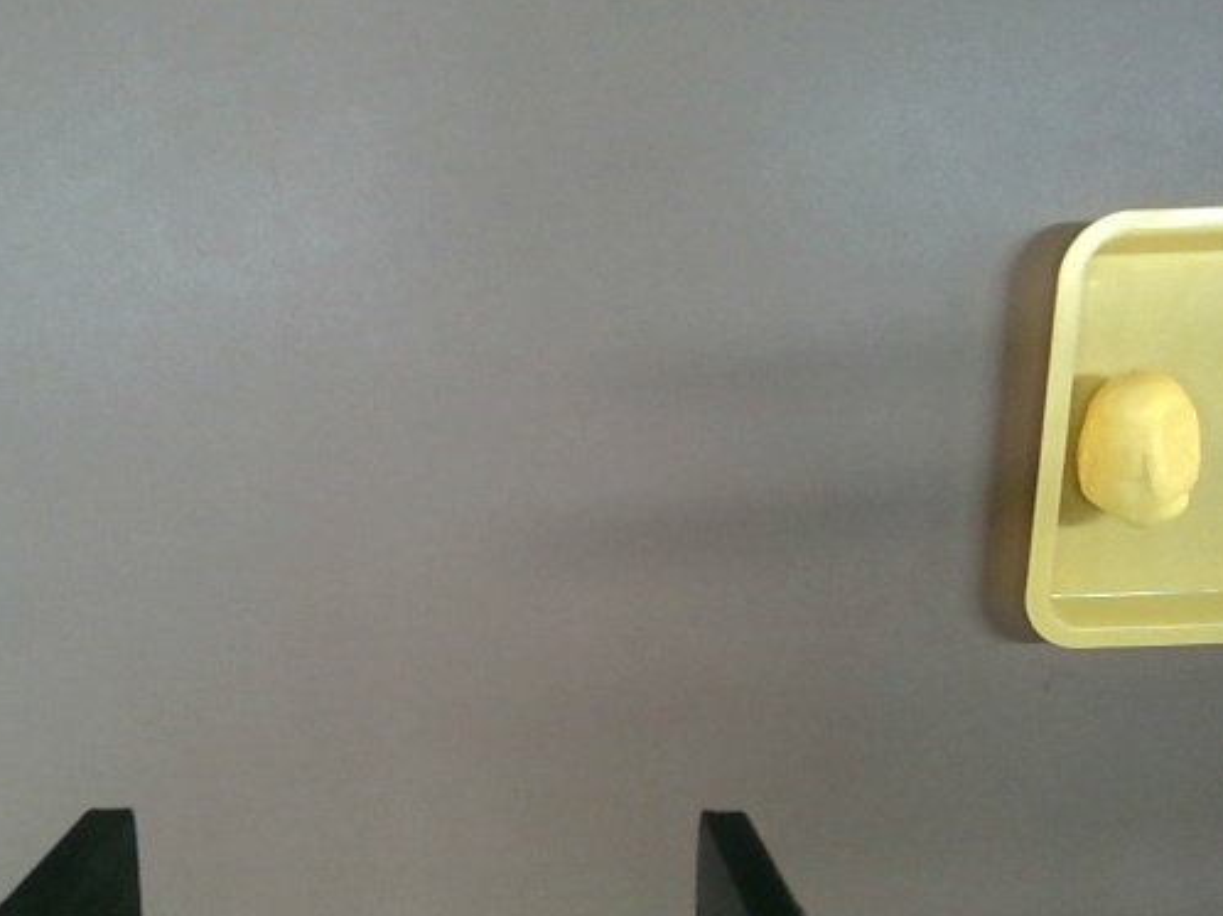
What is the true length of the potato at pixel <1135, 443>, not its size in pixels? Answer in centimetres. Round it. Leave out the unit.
9
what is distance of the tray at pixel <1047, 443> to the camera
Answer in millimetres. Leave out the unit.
563
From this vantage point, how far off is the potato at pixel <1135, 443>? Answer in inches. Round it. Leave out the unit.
21
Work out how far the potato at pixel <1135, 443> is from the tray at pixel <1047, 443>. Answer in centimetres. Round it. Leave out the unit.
4
